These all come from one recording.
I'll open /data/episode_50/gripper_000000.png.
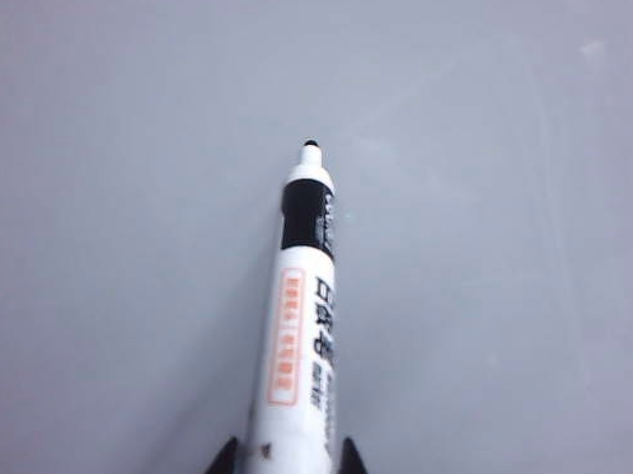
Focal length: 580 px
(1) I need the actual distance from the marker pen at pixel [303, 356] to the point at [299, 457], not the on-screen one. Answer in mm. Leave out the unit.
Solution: 50
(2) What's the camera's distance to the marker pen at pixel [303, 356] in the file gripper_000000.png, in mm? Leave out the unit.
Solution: 132
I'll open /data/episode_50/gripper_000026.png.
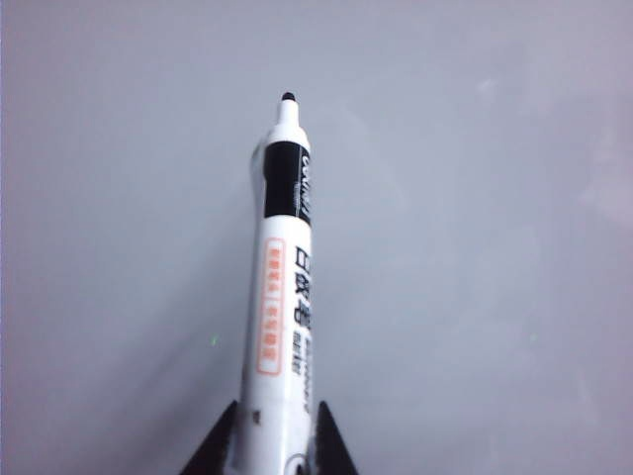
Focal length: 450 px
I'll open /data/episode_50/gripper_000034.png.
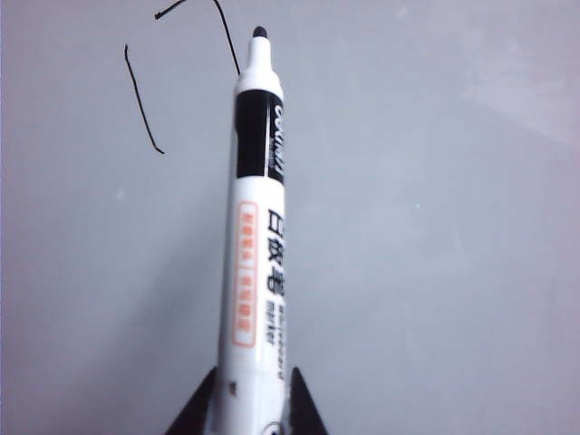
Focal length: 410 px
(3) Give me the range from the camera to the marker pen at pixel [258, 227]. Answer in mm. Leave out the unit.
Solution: 95
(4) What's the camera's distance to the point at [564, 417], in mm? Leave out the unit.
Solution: 326
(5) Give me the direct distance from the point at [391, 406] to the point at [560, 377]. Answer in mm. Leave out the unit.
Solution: 134
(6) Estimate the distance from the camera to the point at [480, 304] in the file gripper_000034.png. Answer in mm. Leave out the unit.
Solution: 328
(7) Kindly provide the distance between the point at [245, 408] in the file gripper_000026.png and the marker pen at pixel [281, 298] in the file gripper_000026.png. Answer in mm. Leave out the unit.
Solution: 23
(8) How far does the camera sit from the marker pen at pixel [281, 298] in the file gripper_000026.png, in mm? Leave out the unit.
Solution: 98
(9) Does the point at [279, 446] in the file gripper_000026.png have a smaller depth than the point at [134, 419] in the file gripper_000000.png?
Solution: yes
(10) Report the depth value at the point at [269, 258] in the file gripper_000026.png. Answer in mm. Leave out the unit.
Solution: 102
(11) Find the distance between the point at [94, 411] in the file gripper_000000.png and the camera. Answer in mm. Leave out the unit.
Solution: 205
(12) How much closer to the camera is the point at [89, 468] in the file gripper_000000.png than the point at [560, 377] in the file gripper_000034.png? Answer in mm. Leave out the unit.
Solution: 118
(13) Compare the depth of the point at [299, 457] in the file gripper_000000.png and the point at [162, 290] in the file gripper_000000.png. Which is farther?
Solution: point at [162, 290] in the file gripper_000000.png
